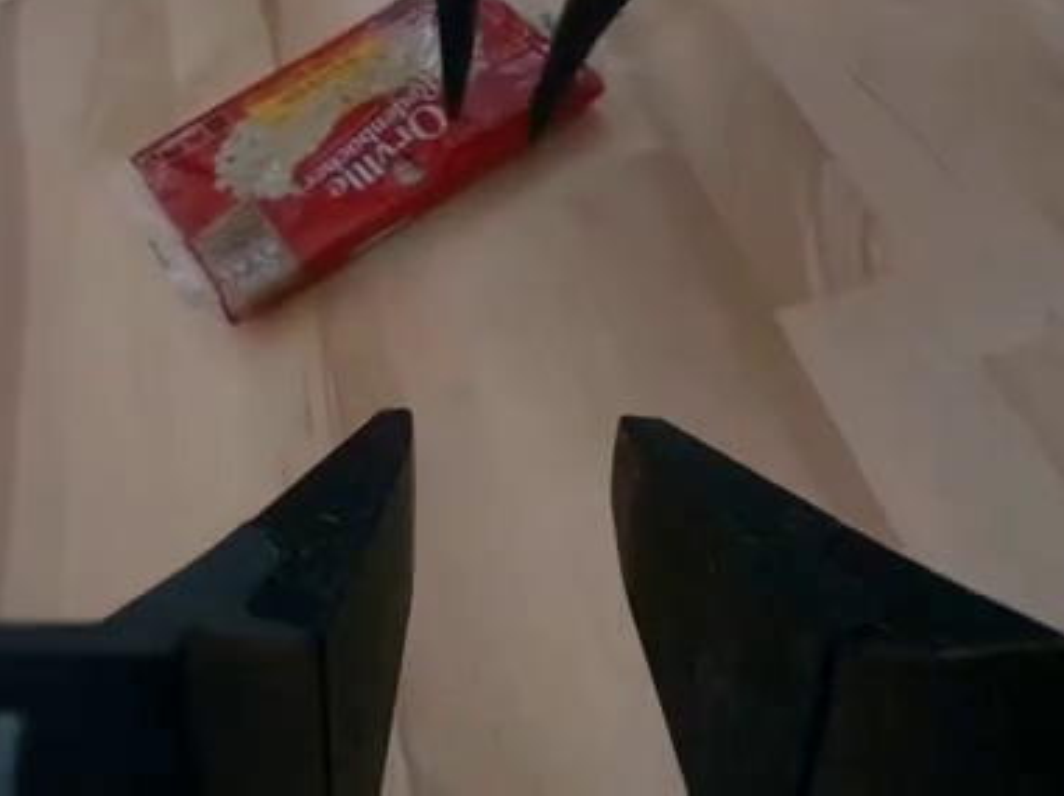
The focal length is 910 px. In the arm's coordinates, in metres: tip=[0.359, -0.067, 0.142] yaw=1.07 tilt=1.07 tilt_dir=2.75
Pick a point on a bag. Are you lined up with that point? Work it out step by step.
Bag: pixel (339, 149)
Spot straight below the gripper: (611, 766)
Error right in the picture ≈ -0.074 m
Error up in the picture ≈ 0.207 m
Picture right, in the arm's axes = (cos(yaw), sin(yaw)) = (cos(1.07), sin(1.07)) = (0.480, 0.877)
Picture up, in the arm's axes = (-sin(yaw), cos(yaw)) = (-0.877, 0.480)
Move = error right × picture right + error up × picture up = -0.074 × (0.480, 0.877) + 0.207 × (-0.877, 0.480) = (-0.217, 0.034) m
Target = tip + move = (0.359, -0.067) + (-0.217, 0.034) = (0.142, -0.033) m
Length of the move = √((-0.217)² + 0.034²) = 0.220 m
Lined up (within 0.02 m)? 0.220 ≥ 0.02, so no
